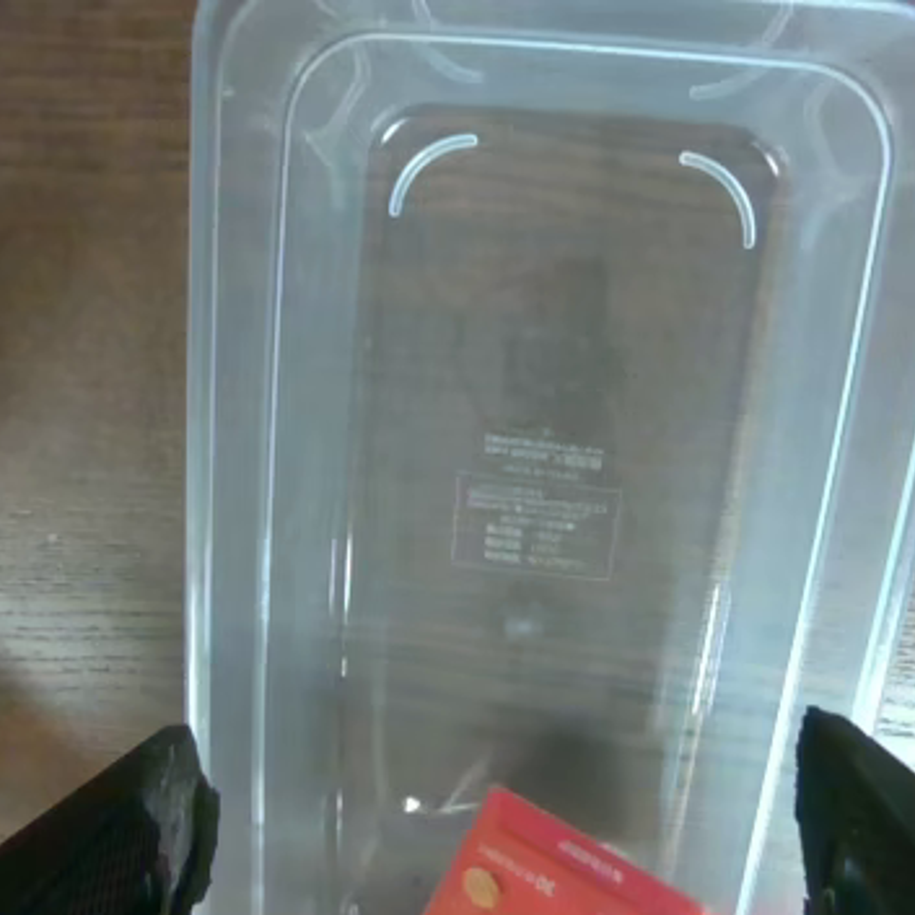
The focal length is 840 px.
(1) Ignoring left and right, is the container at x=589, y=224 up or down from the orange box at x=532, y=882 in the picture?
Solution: up
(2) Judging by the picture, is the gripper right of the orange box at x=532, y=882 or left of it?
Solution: left
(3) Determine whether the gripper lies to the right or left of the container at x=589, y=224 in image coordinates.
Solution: left
